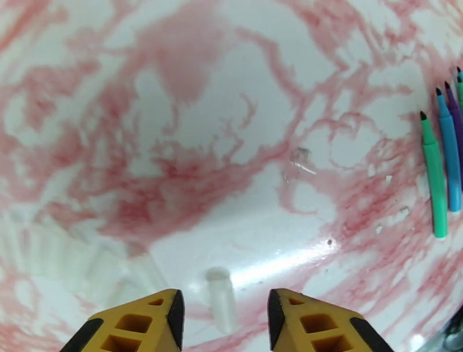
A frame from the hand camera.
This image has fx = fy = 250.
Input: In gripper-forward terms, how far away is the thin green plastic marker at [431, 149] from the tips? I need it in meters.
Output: 0.073
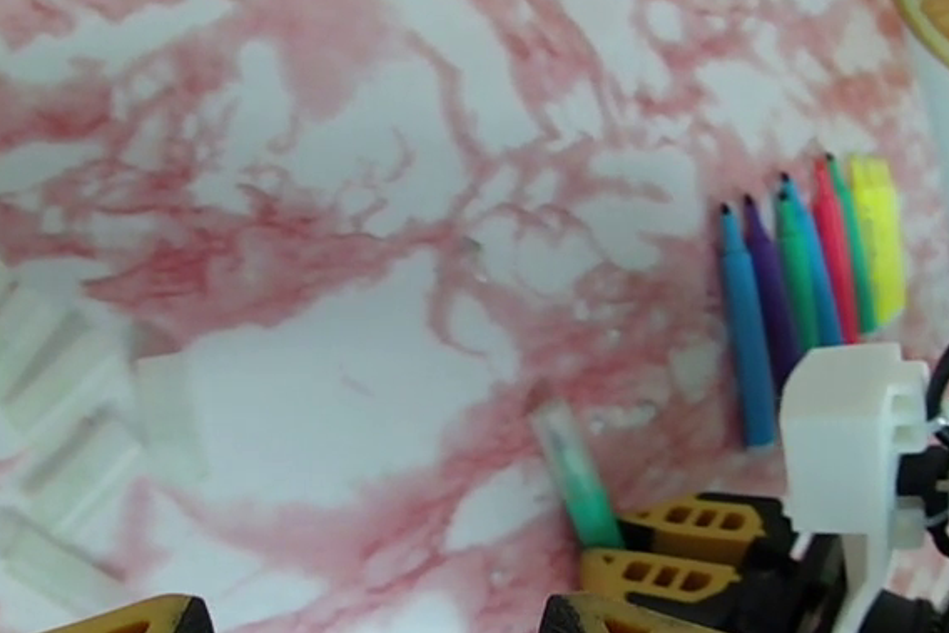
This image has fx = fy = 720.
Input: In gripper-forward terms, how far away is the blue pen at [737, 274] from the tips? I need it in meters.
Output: 0.211
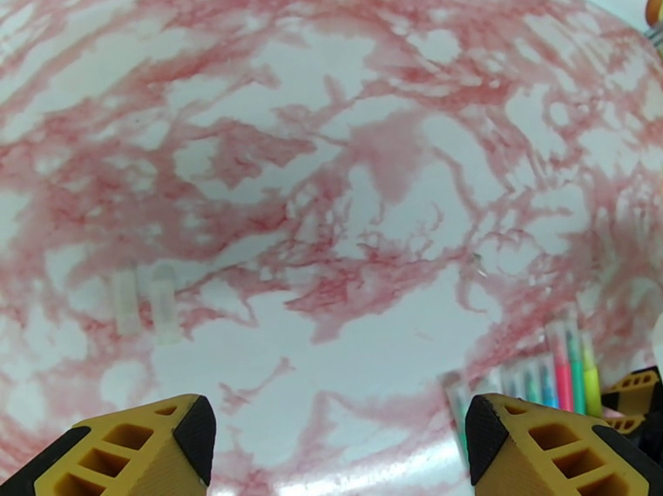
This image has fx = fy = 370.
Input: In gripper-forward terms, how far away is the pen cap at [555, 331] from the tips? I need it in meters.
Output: 0.124
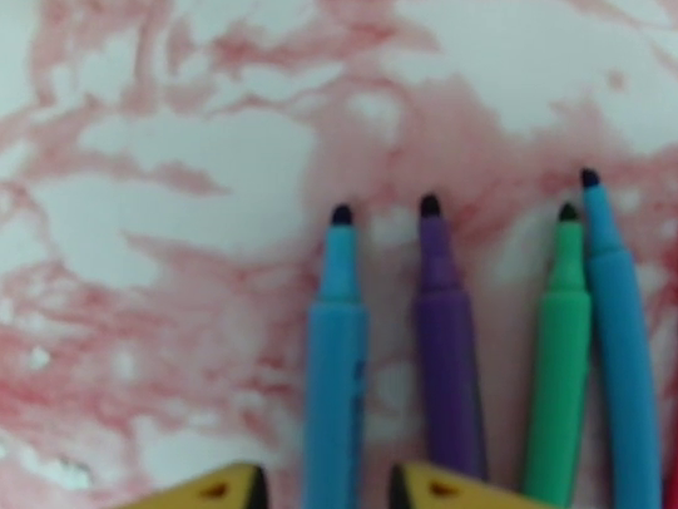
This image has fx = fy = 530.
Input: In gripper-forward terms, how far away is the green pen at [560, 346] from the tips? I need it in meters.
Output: 0.040
